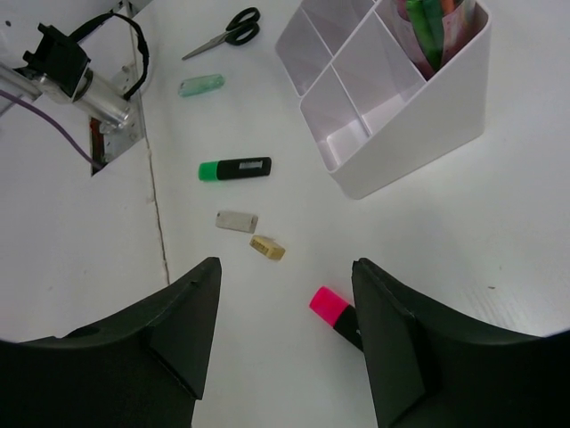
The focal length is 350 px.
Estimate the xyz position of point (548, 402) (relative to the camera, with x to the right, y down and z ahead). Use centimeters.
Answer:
(3.2, 2.3, 4.3)

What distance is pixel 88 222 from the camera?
0.566 meters

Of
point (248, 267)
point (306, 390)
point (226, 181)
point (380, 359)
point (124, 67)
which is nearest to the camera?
point (380, 359)

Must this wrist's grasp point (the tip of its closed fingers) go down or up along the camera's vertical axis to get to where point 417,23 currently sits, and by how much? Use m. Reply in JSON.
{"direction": "up", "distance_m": 0.143}

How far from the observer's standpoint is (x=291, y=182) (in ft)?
1.348

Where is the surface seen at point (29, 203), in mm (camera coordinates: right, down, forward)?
(-510, -28, 675)

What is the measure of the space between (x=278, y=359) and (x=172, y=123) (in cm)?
39.6

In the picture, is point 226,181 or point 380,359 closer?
point 380,359

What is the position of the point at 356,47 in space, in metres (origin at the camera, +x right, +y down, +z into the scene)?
(0.059, -0.153, 0.313)

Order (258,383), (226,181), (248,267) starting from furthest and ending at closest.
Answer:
1. (226,181)
2. (248,267)
3. (258,383)

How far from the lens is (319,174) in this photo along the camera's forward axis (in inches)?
15.63

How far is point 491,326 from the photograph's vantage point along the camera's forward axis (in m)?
0.078

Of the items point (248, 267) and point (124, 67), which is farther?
point (124, 67)

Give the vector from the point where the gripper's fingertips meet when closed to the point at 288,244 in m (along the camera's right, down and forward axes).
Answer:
(-0.001, 0.007, 0.237)

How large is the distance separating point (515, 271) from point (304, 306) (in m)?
0.189

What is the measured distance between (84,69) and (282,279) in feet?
1.480

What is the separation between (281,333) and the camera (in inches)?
14.02

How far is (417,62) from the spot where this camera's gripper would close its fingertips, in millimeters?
194

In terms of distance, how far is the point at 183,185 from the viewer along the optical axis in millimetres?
493

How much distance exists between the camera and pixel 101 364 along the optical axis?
0.056m

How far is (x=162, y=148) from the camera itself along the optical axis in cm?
54.3

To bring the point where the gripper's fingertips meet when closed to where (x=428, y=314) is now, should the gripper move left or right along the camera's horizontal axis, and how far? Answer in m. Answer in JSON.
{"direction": "right", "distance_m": 0.037}

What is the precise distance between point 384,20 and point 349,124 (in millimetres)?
119

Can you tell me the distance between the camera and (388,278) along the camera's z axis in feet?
0.389

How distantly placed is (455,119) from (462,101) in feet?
0.070

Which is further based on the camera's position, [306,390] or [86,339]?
[306,390]

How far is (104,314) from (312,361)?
1.029 ft
